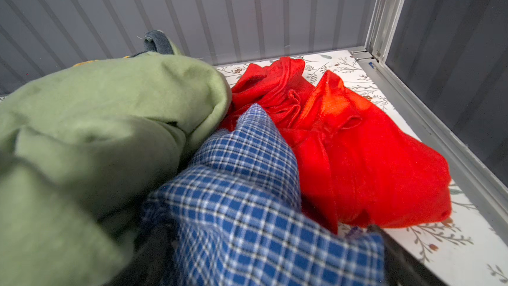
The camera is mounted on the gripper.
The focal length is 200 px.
- the blue-and-white checked shirt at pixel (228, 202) left/right of gripper: left
- lens-to-blue-and-white checked shirt distance: 7 centimeters
